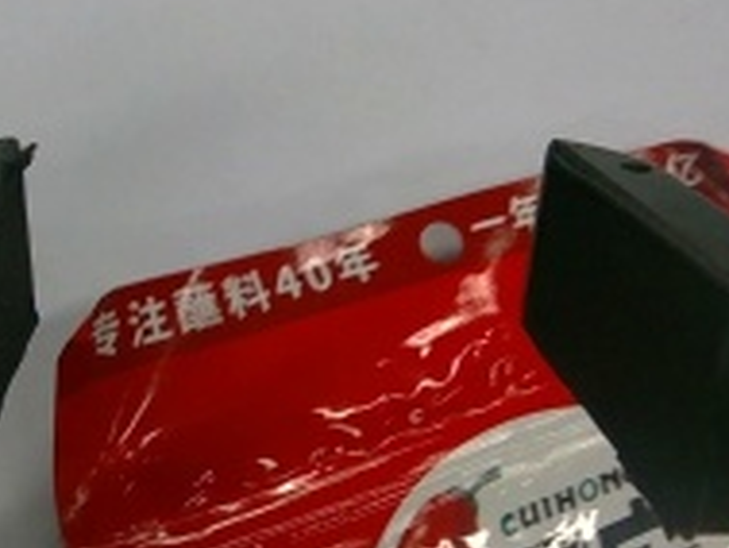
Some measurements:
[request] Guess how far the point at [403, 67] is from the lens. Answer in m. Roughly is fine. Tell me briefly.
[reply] 0.19 metres.
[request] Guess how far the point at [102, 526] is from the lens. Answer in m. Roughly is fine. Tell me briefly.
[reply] 0.12 metres.
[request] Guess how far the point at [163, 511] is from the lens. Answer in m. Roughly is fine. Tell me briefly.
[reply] 0.13 metres.
